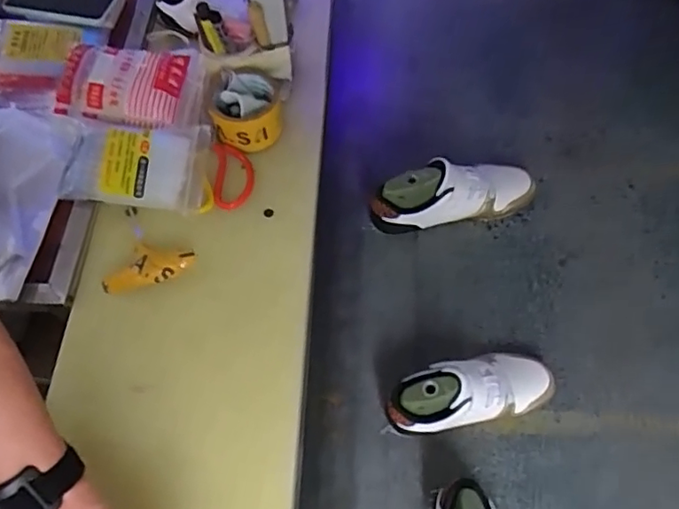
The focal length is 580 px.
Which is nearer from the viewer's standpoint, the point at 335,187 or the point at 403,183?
the point at 403,183

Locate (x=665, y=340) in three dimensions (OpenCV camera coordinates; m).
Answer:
(0.385, 0.102, 0.681)

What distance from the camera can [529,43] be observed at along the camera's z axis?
96.9 cm

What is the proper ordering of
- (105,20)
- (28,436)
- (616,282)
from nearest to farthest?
1. (28,436)
2. (616,282)
3. (105,20)

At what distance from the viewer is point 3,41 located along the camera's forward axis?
0.76 m

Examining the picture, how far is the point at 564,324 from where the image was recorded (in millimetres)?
690

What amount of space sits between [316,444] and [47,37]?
649 millimetres

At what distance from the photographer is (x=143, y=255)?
25.49 inches

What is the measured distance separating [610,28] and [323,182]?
56.6 cm

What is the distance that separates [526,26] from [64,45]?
28.39 inches

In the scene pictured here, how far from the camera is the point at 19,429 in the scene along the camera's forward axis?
36.3 centimetres

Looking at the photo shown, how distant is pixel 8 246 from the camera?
2.070 ft

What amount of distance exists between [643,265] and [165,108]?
628mm

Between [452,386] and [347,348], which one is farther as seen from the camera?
[347,348]

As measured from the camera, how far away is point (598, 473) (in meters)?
0.61

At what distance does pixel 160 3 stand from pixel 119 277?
409mm

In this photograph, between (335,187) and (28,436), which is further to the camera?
(335,187)

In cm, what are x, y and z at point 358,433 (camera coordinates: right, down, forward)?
(2.1, 20.0, 64.4)

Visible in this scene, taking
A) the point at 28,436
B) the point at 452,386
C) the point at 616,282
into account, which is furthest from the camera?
the point at 616,282

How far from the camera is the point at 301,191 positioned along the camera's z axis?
0.72m

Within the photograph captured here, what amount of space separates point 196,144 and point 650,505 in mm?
644

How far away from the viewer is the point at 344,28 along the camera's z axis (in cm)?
89.0

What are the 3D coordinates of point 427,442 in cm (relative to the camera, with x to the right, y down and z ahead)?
(9.7, 20.8, 63.6)
